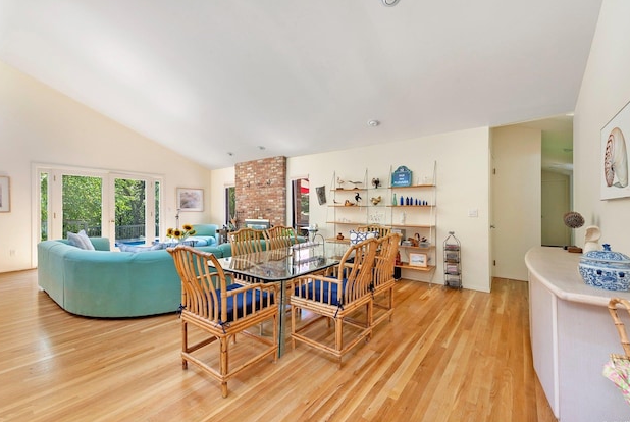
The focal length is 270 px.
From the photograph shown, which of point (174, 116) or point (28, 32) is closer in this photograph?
point (28, 32)

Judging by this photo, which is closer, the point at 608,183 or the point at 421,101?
the point at 608,183

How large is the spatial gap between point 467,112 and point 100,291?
16.2 ft

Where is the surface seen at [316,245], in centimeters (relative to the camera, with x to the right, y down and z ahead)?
(2, 47, 369)

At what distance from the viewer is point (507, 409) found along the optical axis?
1663 millimetres

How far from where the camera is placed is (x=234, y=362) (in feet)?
6.99

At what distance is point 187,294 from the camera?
2.00 m

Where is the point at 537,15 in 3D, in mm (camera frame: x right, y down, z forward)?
(1883, -1652, 2279)

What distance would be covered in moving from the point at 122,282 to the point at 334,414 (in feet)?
8.36

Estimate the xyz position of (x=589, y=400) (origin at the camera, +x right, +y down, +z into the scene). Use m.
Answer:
(1.41, 0.97, 1.41)

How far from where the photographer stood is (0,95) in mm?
4818

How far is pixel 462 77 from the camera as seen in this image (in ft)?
10.0

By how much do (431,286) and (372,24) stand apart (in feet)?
11.9

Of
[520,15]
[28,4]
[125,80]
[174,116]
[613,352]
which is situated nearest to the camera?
[613,352]

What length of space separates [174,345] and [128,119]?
5.63 meters

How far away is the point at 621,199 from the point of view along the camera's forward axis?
5.79ft

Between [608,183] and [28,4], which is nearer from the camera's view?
[608,183]

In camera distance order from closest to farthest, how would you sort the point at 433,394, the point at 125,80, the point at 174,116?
the point at 433,394
the point at 125,80
the point at 174,116

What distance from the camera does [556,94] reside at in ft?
10.1

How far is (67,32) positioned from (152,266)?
11.6ft

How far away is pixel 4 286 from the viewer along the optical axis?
13.3 ft

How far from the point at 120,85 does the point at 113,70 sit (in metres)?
0.43

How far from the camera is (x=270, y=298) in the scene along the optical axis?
7.08ft
